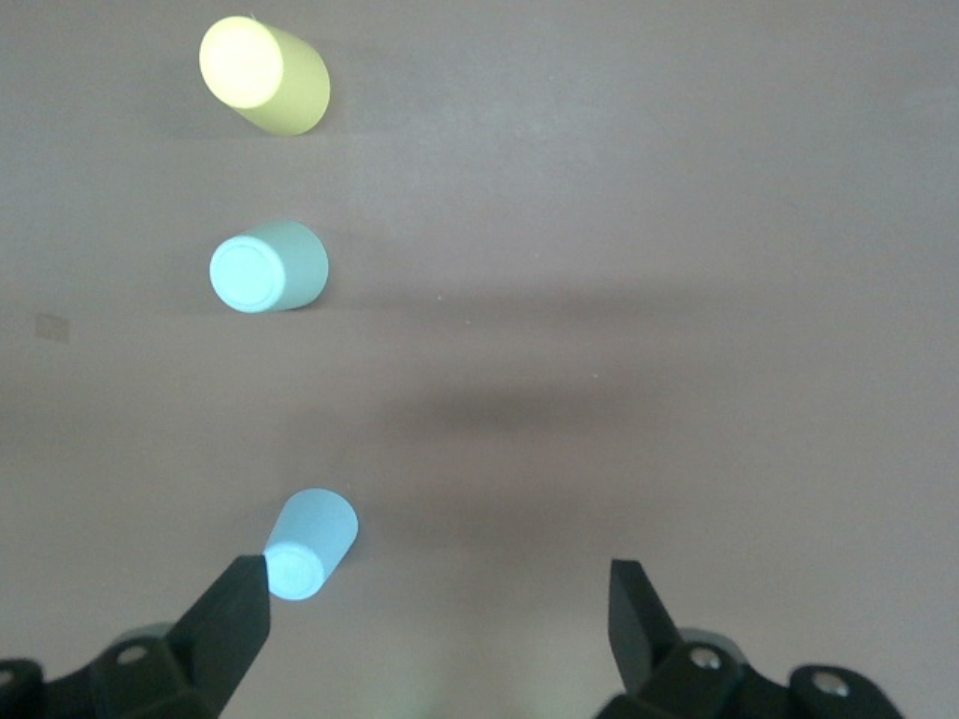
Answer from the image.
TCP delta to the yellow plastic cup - Left by 14 centimeters, up by 23 centimeters, forward by 25 centimeters.
